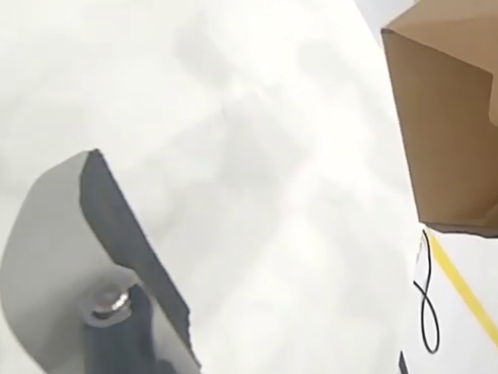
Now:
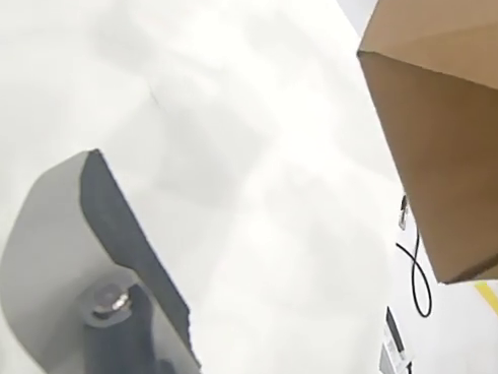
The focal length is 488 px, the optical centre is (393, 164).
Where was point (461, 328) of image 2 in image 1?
[468, 369]
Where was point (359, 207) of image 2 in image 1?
[384, 224]
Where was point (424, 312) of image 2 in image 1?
[432, 348]
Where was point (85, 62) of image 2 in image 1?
[168, 70]
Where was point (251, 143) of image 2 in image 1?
[294, 154]
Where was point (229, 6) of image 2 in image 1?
[283, 33]
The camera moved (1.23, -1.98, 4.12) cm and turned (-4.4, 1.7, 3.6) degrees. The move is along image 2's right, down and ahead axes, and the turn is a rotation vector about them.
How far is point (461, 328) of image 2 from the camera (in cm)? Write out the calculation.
Same point in image 1: (468, 369)
Lens distortion: small
Without the rotation = (468, 369) rotated by (4.4, -1.7, -3.6) degrees = (462, 321)
Shift in y = 321 - 328 = -7 px, too small to triangulate
Estimated depth ≈ 201.1 cm
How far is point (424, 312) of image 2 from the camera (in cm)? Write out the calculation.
Same point in image 1: (432, 348)
Lens distortion: small
Without the rotation = (432, 348) rotated by (4.4, -1.7, -3.6) degrees = (427, 304)
Shift in y = 304 - 312 = -8 px, too small to triangulate
Estimated depth ≈ 180.0 cm
